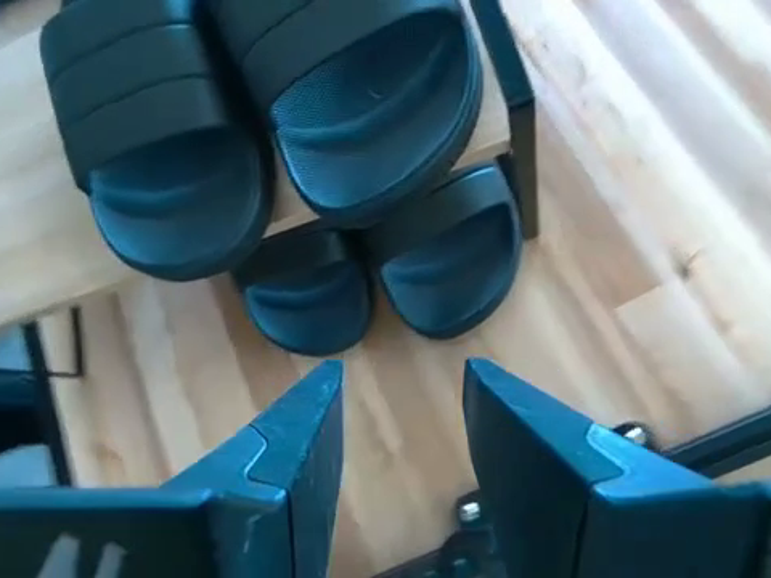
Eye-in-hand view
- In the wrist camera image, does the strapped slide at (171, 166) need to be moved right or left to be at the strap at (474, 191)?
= right
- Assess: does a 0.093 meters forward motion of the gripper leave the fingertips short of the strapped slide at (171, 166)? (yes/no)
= Yes.
